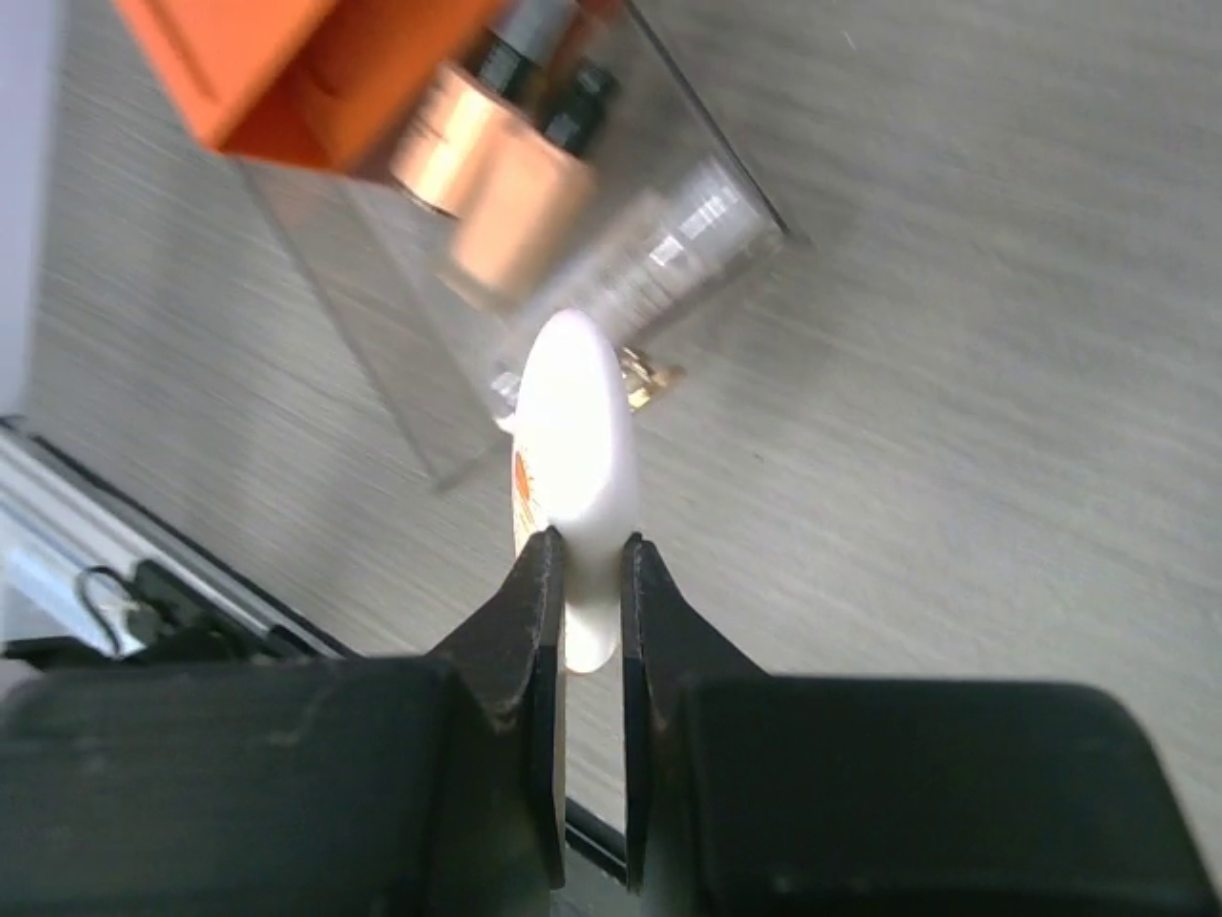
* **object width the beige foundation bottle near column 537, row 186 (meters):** 0.040
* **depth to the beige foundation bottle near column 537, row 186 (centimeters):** 28.5
